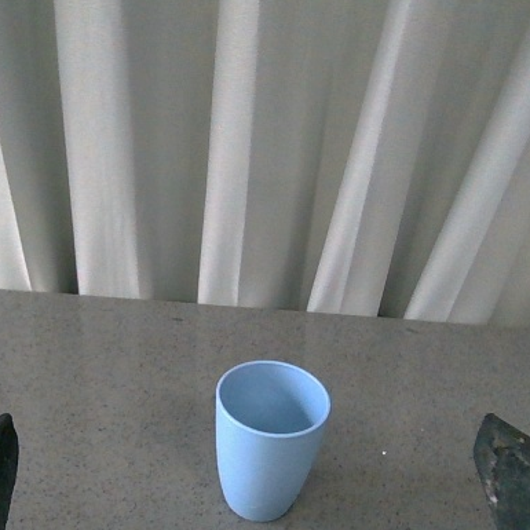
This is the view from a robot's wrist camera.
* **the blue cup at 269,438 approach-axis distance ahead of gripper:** 18.6 cm.
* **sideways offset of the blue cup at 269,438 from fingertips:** 4.2 cm to the right.
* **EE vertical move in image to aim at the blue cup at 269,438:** Down.
